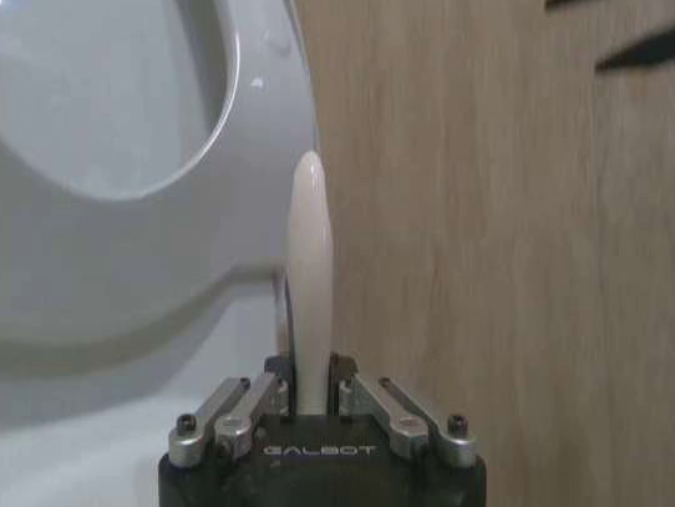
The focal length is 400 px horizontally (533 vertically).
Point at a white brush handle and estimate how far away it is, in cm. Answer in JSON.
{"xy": [308, 223], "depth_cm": 17.0}
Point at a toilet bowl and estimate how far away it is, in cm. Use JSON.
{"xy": [103, 112], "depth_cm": 31.5}
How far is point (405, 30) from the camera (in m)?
0.650
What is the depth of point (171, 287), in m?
0.266
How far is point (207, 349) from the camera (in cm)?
29.3
